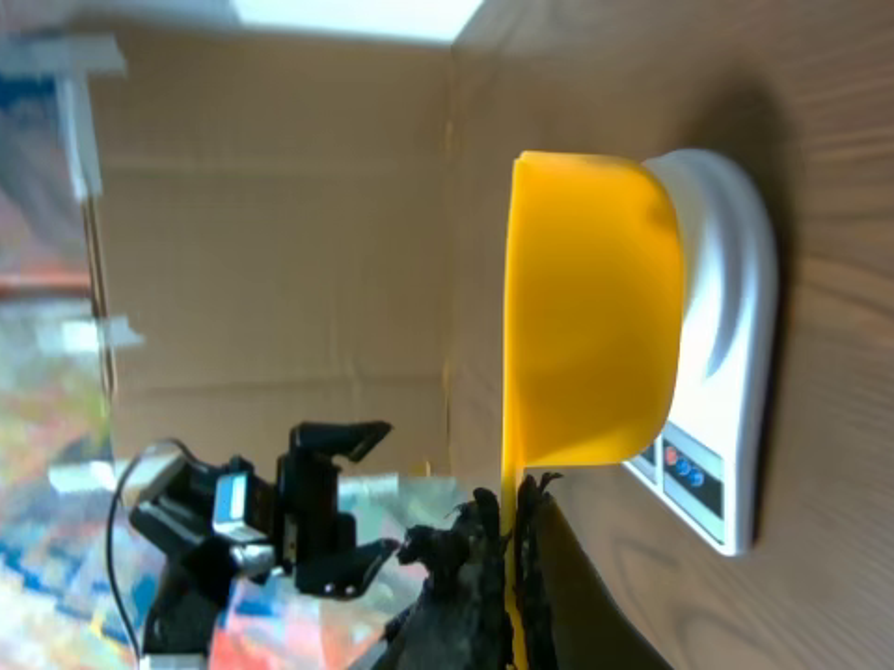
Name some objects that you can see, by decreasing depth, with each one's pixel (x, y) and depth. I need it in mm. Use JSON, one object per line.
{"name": "cardboard sheet", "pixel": [274, 237], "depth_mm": 1045}
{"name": "white kitchen scale", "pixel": [703, 464], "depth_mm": 343}

